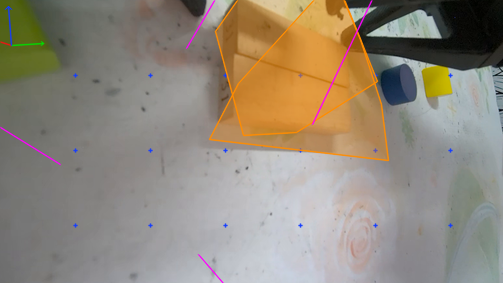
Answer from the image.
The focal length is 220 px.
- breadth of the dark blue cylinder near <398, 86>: 2.9 centimetres.
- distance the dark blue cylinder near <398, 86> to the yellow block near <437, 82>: 10.0 centimetres.
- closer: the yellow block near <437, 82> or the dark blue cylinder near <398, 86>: The dark blue cylinder.
